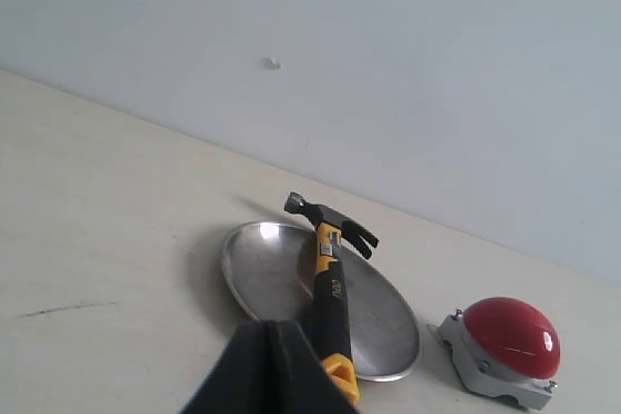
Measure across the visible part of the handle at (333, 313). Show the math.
True size ≈ 2.5 cm
Opposite edges: (313, 315), (346, 312)
Size in the image = √((346 − 313)² + (315 − 312)²) = 33 px
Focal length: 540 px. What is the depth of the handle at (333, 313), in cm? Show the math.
Distance = focal length × true size / size in the image = 540 × 2.5 / 33 = 40.9 cm
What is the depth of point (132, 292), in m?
0.405
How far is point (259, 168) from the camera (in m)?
0.693
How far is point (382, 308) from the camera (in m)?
0.519
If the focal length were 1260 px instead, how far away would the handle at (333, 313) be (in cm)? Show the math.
Distance = focal length × true size / size in the image = 1260 × 2.5 / 33 = 95.5 cm
